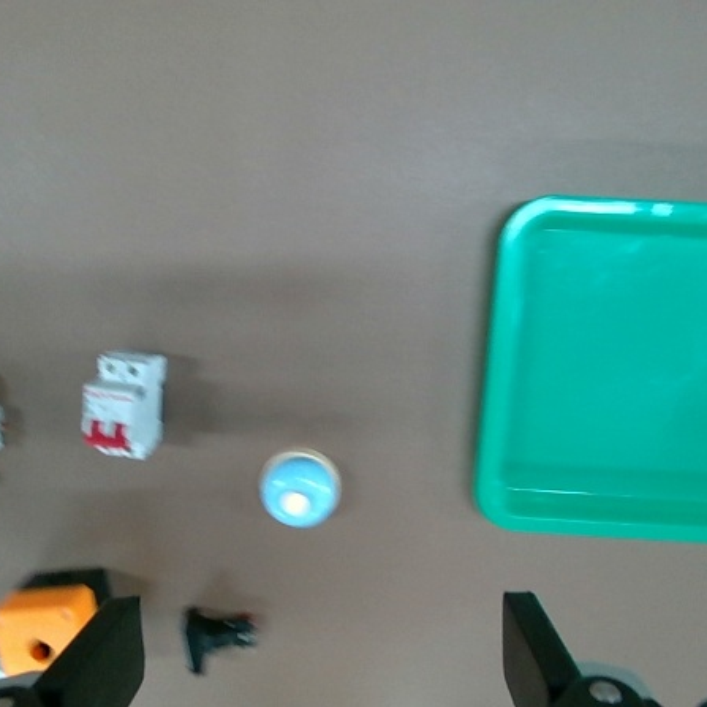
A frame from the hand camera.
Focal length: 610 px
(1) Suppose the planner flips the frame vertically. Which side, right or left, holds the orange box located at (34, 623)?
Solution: Left.
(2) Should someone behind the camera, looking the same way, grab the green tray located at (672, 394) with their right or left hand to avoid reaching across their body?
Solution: Right.
